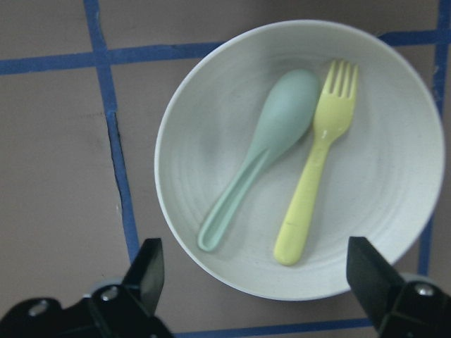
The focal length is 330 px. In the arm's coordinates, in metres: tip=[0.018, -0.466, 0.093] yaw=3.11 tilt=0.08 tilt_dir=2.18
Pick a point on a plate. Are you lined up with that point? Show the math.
Plate: at (381, 182)
Going straight down, the gripper lands at: (243, 188)
Offset right in the picture: about 0.109 m
Offset up in the picture: about -0.003 m
Picture right, in the arm's axes = (cos(yaw), sin(yaw)) = (cos(3.11), sin(3.11)) = (-1.000, 0.032)
Picture up, in the arm's axes = (-sin(yaw), cos(yaw)) = (-0.032, -1.000)
Move = offset right * picture right + offset up * picture up = 0.109 * (-1.000, 0.032) + (-0.003) * (-0.032, -1.000) = (-0.109, 0.006) m
New position = tip + move = (0.018, -0.466) + (-0.109, 0.006) = (-0.091, -0.460) m
Distance to move = sqrt((-0.109)^2 + 0.006^2) = 0.109 m
Lined up (within 0.02 m)? 0.109 >= 0.02, so no
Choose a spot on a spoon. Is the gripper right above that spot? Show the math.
Spoon: at (290, 103)
Going straight down, the gripper lands at: (243, 188)
Offset right in the picture: about 0.032 m
Offset up in the picture: about 0.061 m
Picture right, in the arm's axes = (cos(yaw), sin(yaw)) = (cos(3.11), sin(3.11)) = (-1.000, 0.032)
Picture up, in the arm's axes = (-sin(yaw), cos(yaw)) = (-0.032, -1.000)
Move = offset right * picture right + offset up * picture up = 0.032 * (-1.000, 0.032) + 0.061 * (-0.032, -1.000) = (-0.034, -0.060) m
New position = tip + move = (0.018, -0.466) + (-0.034, -0.060) = (-0.016, -0.526) m
Distance to move = sqrt((-0.034)^2 + (-0.060)^2) = 0.069 m
Lined up (within 0.02 m)? 0.069 >= 0.02, so no
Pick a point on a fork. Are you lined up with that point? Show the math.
Fork: at (334, 113)
Going straight down, the gripper lands at: (243, 188)
Offset right in the picture: about 0.061 m
Offset up in the picture: about 0.054 m
Picture right, in the arm's axes = (cos(yaw), sin(yaw)) = (cos(3.11), sin(3.11)) = (-1.000, 0.032)
Picture up, in the arm's axes = (-sin(yaw), cos(yaw)) = (-0.032, -1.000)
Move = offset right * picture right + offset up * picture up = 0.061 * (-1.000, 0.032) + 0.054 * (-0.032, -1.000) = (-0.063, -0.052) m
New position = tip + move = (0.018, -0.466) + (-0.063, -0.052) = (-0.045, -0.518) m
Distance to move = sqrt((-0.063)^2 + (-0.052)^2) = 0.082 m
Lined up (within 0.02 m)? 0.082 >= 0.02, so no
